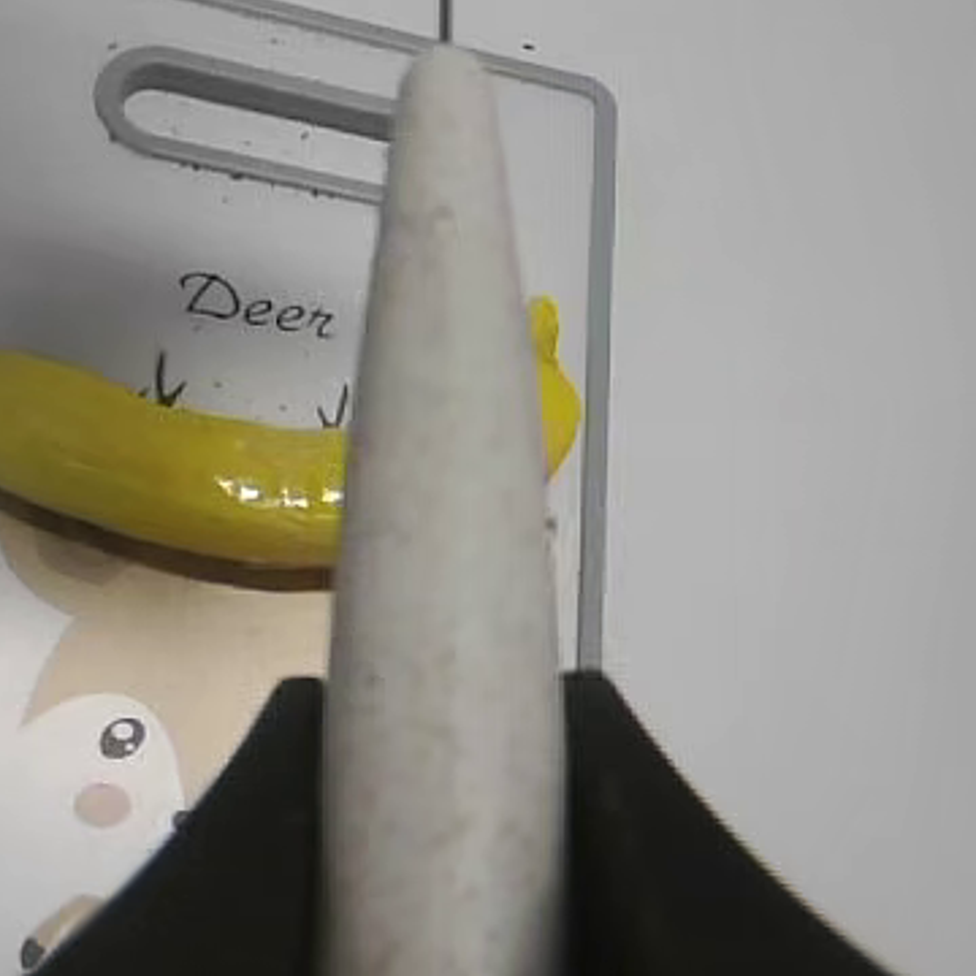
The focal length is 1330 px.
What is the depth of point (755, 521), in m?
0.421
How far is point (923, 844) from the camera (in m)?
0.396
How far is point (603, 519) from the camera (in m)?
0.404
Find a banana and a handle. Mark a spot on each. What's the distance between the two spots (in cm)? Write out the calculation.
Banana: at (131, 456), depth ≈ 33.9 cm
Handle: at (248, 117), depth ≈ 42.6 cm
Gap in the image plane ≈ 11.2 cm
Depth gap = 42.6 - 33.9 = 8.7 cm
Straight-line distance = √(gap in the image plane² + depth gap²) = √(11.2² + 8.7²) = 14.2 cm
